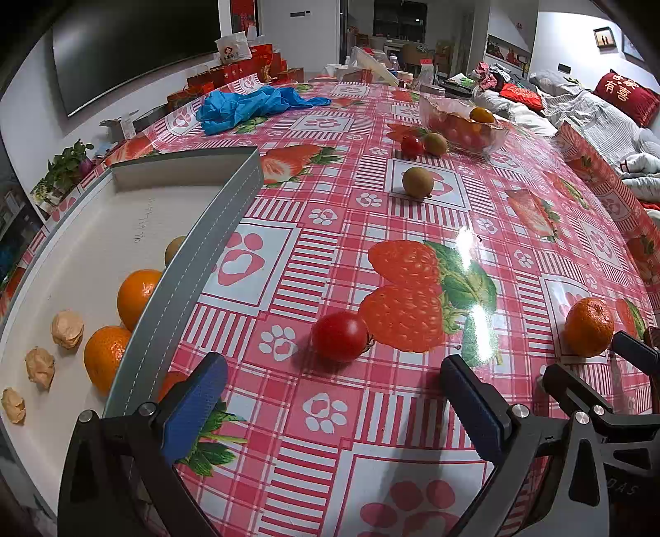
Distance of the brown fruit near 418,181 relative to the red tomato near 340,336?
a: 0.230 m b: 0.134 m

b

With the gripper opened to 0.043 m, will the red tomato near 340,336 fit between the fingers?
a: No b: Yes

b

